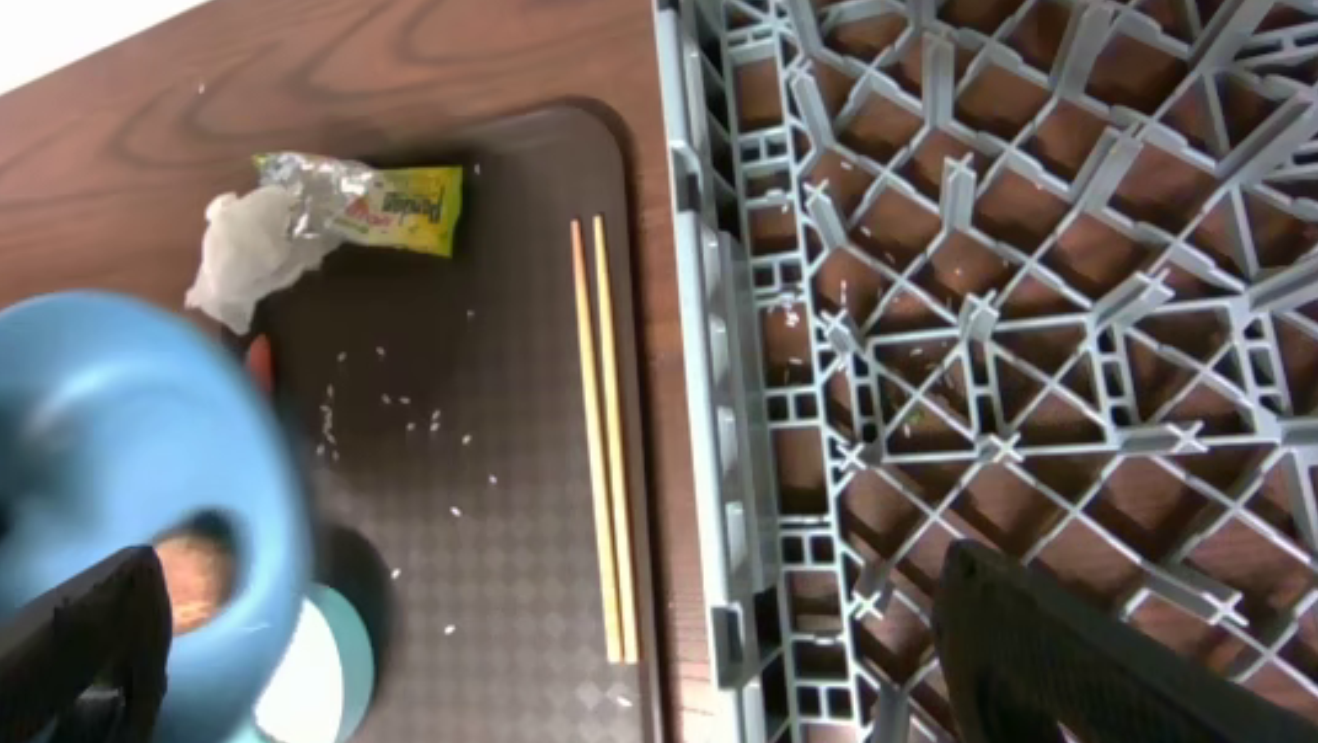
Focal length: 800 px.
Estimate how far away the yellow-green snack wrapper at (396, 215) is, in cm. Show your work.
Physical span: about 5.0 cm
Edges: (392, 246), (403, 171)
Apparent span = sqrt((403 - 392)^2 + (246 - 171)^2) = 76 px
Depth = focal length * physical span / apparent span = 800 * 5.0 / 76 = 52.6 cm
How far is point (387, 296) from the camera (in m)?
0.51
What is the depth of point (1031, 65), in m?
0.36
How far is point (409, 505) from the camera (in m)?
0.48
